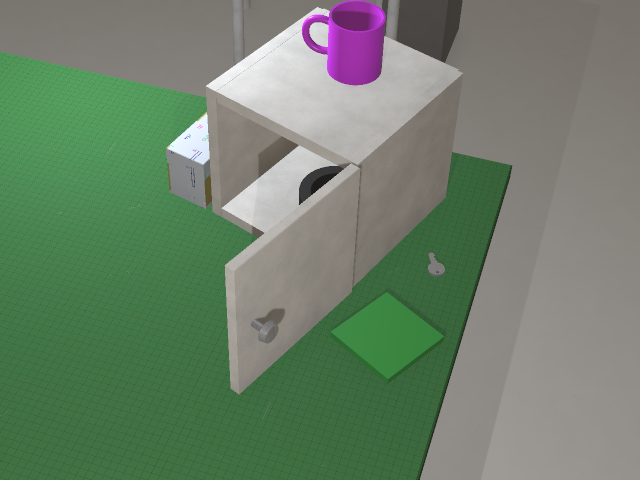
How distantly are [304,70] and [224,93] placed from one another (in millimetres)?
114

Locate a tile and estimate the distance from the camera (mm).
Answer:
[387, 337], 1438 mm

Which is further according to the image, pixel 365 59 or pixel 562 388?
pixel 562 388

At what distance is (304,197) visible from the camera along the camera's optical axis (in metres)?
1.573

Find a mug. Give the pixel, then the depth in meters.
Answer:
(349, 47), 1.420 meters

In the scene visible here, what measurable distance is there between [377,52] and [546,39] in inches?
71.10

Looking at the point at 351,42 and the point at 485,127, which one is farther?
the point at 485,127

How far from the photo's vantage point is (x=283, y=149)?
65.20 inches

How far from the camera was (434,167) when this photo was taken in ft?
5.095

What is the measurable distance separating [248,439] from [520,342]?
1.135 metres

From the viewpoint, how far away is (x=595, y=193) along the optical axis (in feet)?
8.810

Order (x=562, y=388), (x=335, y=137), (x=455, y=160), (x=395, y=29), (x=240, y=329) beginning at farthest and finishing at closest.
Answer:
(x=395, y=29), (x=562, y=388), (x=455, y=160), (x=335, y=137), (x=240, y=329)

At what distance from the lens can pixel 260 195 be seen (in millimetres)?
1609

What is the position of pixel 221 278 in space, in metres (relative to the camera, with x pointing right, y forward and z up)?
(-0.132, 1.516, -0.052)

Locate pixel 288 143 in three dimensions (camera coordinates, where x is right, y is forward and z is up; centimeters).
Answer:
(-4.6, 166.0, 14.2)

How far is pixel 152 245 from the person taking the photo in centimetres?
155.7

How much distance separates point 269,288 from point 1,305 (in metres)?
0.393

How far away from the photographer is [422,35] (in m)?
2.906

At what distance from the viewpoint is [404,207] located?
153.1 centimetres
